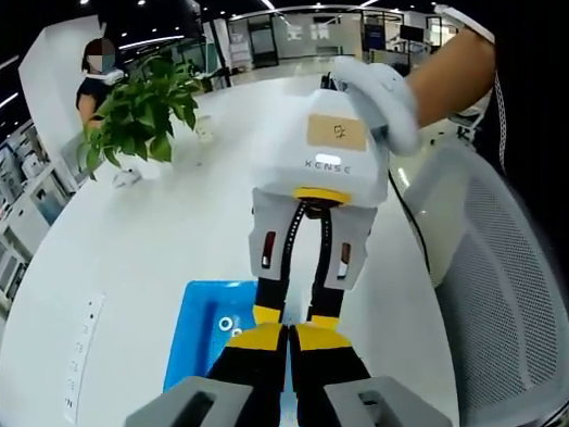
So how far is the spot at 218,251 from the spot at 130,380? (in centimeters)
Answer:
Just about 27.0 centimeters.
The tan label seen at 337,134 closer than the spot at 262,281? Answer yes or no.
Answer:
yes
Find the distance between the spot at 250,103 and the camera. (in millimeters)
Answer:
The spot at 250,103 sits about 1024 millimeters away.
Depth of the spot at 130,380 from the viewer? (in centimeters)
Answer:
Approximately 21.0 centimeters.
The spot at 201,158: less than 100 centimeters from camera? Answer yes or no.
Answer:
yes
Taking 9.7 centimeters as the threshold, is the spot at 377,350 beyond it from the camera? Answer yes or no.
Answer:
yes
